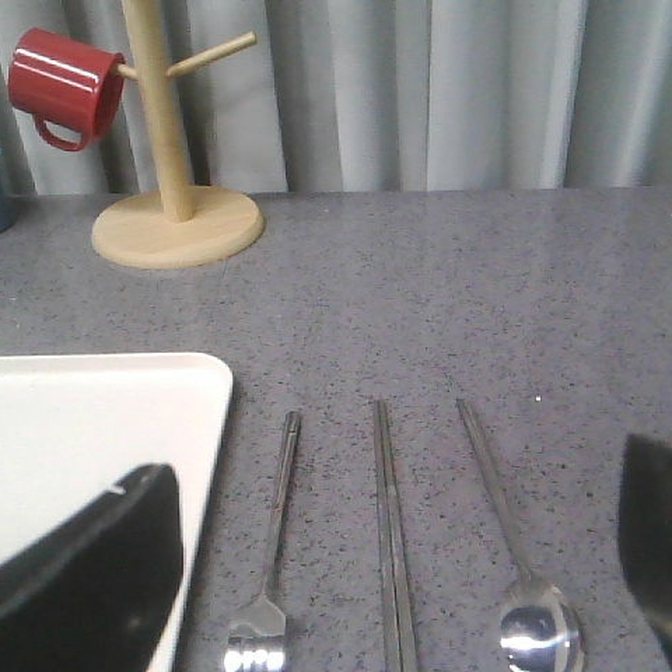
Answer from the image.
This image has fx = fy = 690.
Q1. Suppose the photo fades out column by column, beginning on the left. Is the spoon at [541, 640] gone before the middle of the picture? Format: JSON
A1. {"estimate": "no"}

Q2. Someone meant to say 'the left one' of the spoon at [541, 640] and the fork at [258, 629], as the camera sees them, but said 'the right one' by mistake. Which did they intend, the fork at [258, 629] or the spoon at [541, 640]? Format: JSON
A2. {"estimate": "the fork"}

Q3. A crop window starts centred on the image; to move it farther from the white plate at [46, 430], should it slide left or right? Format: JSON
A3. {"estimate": "right"}

